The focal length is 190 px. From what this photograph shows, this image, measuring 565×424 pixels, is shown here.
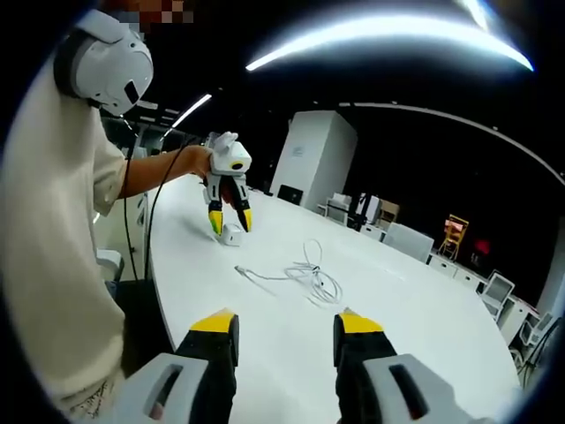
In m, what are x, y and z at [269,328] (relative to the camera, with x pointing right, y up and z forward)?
(-0.016, -0.112, 0.179)

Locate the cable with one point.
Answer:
(309, 278)

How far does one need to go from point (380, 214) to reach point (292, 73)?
2.67 meters

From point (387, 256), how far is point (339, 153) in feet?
9.37

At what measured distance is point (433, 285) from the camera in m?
0.50

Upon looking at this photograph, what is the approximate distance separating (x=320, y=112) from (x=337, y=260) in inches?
126.62

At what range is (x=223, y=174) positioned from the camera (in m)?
0.38

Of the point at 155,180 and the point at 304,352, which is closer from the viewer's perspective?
the point at 304,352

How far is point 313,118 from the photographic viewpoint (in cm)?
297.2

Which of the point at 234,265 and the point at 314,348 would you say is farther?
the point at 234,265

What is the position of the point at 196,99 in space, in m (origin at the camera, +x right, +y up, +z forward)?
(-2.143, 3.026, 3.420)

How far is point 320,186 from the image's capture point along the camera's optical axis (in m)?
3.15

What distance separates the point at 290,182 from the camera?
3233 millimetres

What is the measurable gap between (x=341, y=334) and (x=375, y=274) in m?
0.45

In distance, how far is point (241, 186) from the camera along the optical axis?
41.3 centimetres

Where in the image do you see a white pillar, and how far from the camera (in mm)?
(313,155), 2969 mm

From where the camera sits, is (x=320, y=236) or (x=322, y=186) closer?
(x=320, y=236)

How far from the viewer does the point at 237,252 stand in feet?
1.13

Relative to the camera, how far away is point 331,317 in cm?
22.8

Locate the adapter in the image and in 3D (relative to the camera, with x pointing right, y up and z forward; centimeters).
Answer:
[231, 235], at (-10.5, -2.3, 36.1)
